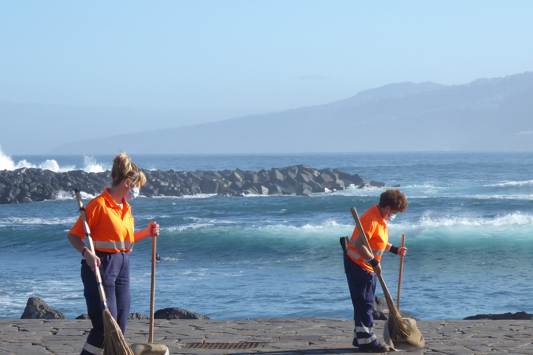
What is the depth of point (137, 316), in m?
19.359
